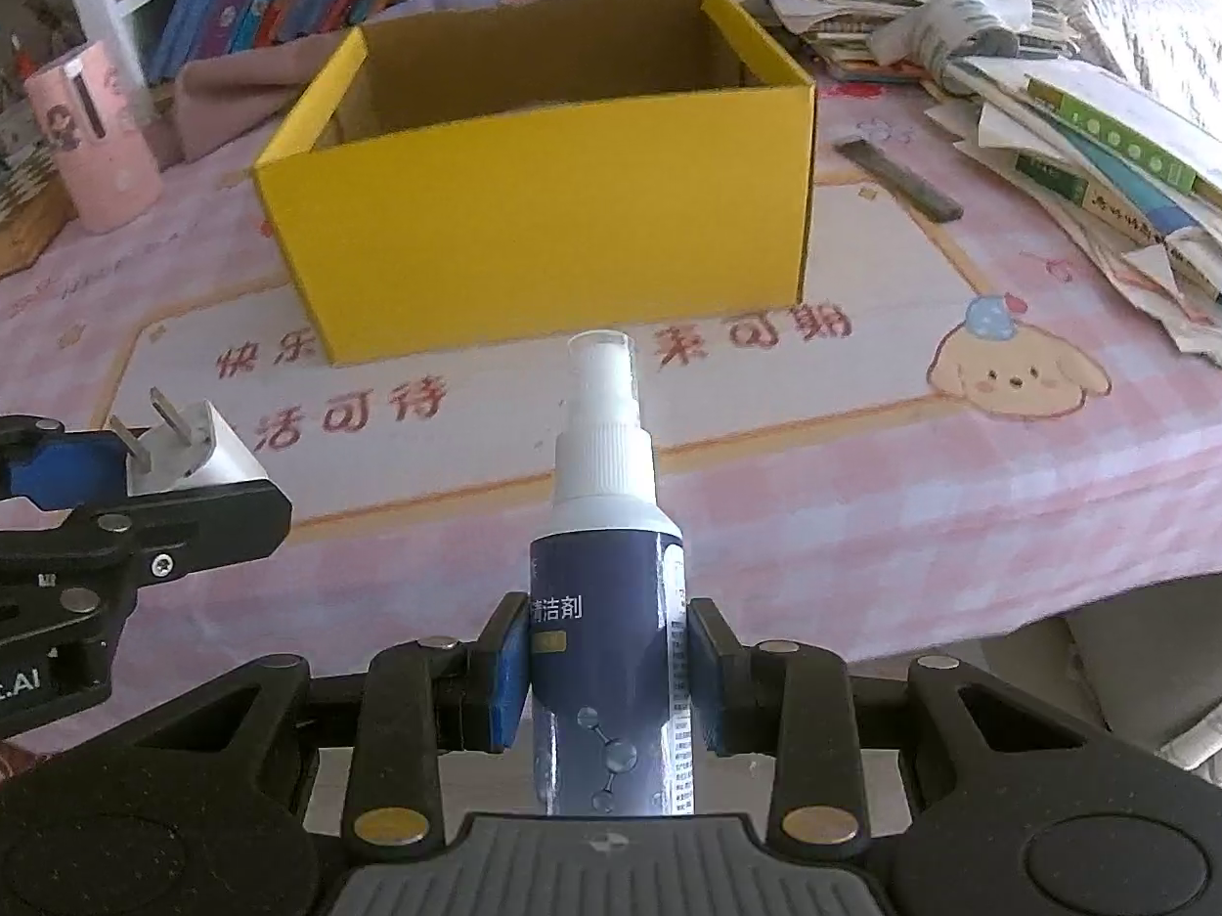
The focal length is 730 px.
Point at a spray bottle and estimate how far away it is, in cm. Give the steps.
Position in the image: (613, 573)
Endpoints: (529, 577), (685, 571)
Apparent size = √((685 − 529)² + (577 − 571)²) = 156 px
Real size ≈ 2.9 cm
Depth = focal length × real size / apparent size = 730 × 2.9 / 156 = 13.6 cm
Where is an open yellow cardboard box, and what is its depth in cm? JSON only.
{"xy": [549, 211], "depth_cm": 30.2}
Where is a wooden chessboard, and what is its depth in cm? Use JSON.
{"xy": [2, 231], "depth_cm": 47.9}
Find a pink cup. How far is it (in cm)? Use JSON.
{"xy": [95, 138], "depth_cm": 45.7}
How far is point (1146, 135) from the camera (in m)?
0.337
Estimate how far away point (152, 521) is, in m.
0.125
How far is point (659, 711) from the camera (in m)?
0.119
